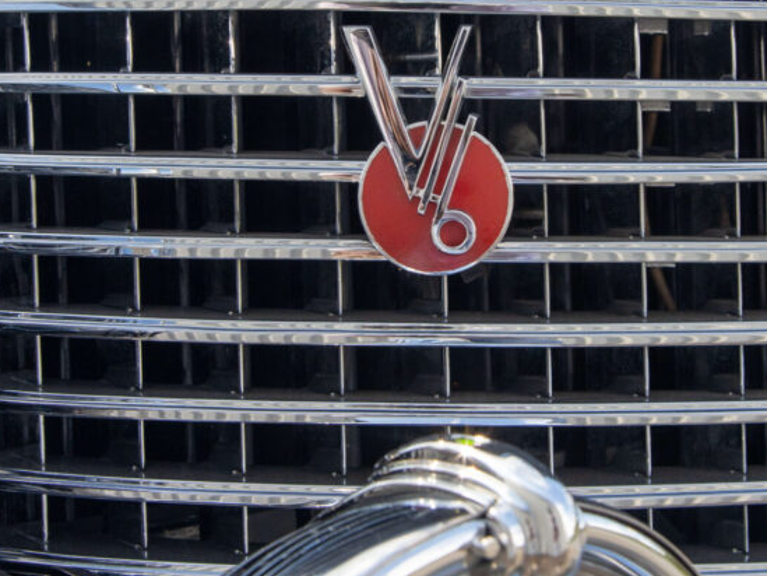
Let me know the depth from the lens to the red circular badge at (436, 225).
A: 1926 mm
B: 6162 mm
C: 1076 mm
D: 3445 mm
C

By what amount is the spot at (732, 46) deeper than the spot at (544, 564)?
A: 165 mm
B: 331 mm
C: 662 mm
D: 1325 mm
B

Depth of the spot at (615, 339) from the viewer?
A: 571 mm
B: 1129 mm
B

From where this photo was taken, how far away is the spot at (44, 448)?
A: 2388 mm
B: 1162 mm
B

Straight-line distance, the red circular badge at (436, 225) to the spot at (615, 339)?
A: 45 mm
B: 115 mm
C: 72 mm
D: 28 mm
B

